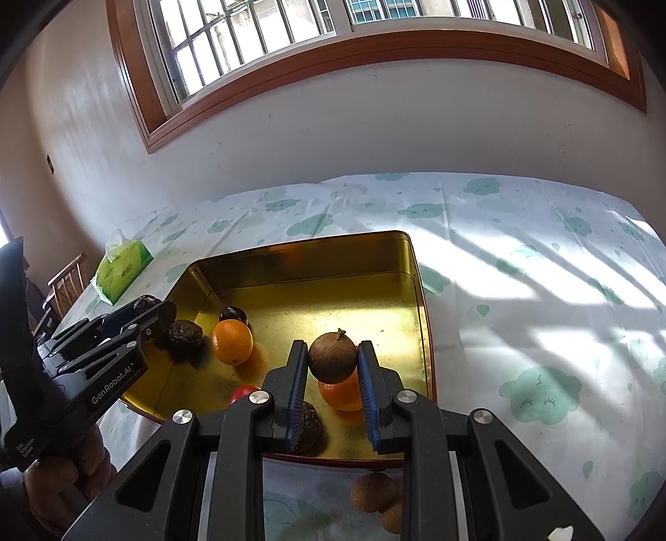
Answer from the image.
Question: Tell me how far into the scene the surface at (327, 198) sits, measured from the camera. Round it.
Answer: Approximately 0.40 m.

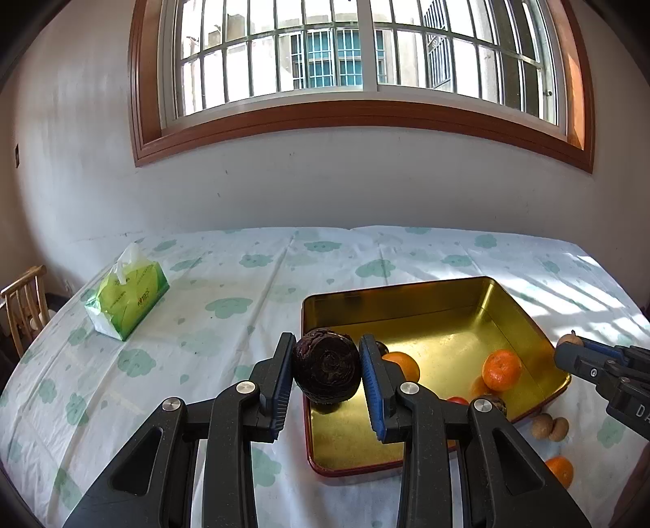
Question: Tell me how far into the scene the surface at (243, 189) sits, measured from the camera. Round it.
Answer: Approximately 0.63 m.

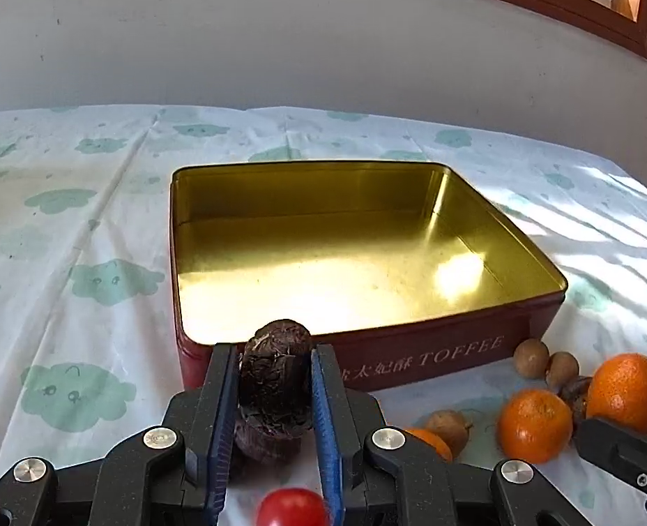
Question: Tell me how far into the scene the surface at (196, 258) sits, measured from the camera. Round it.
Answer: Approximately 0.29 m.

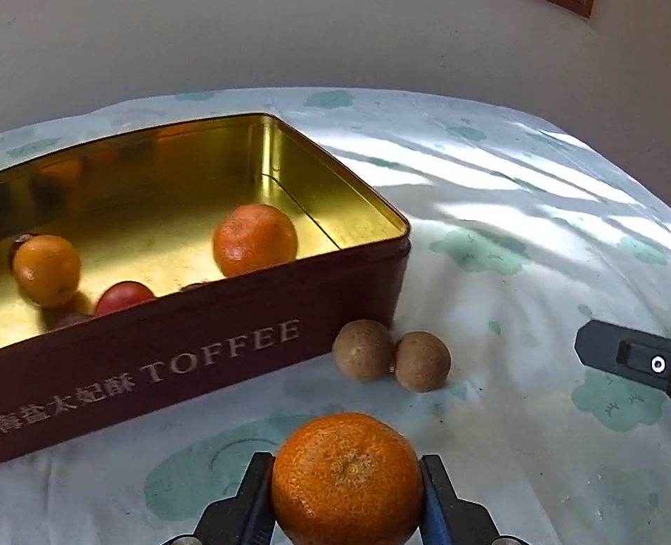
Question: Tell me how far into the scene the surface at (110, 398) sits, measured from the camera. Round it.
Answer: Approximately 0.13 m.

